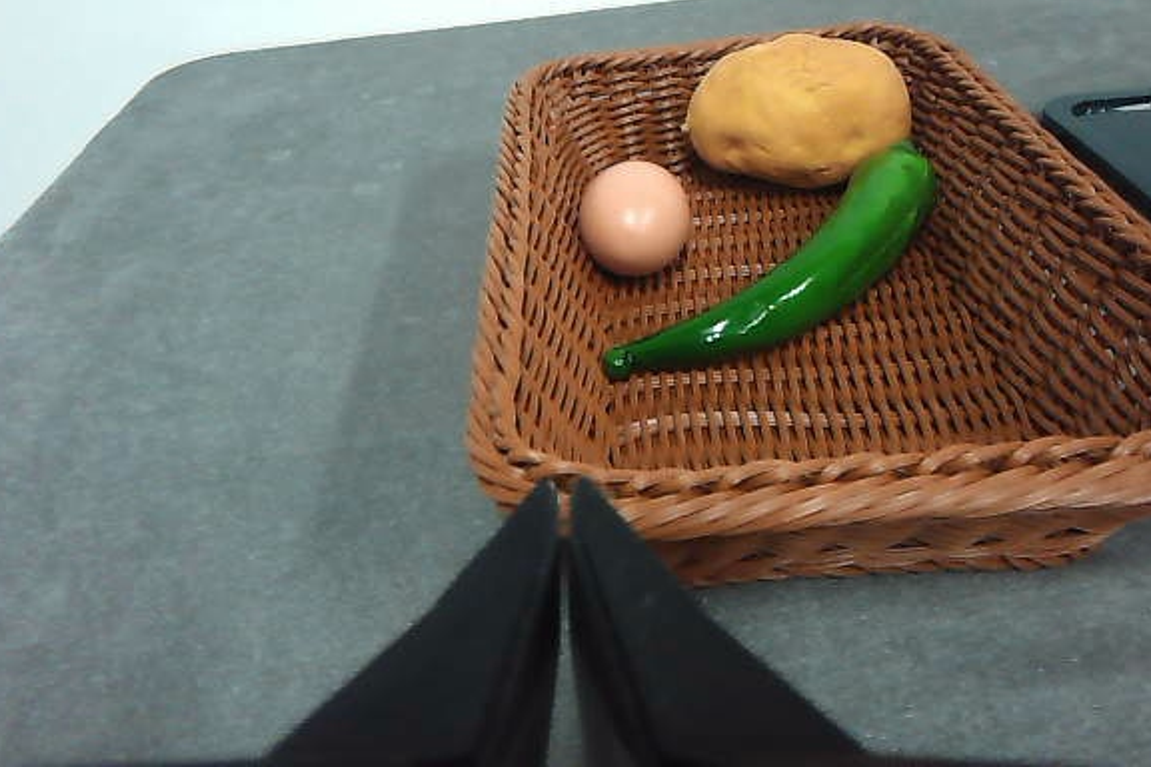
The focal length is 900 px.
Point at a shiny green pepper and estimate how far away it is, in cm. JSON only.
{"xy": [890, 196], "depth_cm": 33.8}
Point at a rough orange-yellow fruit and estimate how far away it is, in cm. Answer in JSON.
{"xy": [792, 108], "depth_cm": 36.8}
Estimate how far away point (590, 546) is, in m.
0.10
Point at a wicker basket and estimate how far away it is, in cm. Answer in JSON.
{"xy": [986, 416], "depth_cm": 28.1}
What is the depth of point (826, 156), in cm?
37.8
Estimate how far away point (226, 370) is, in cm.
35.7
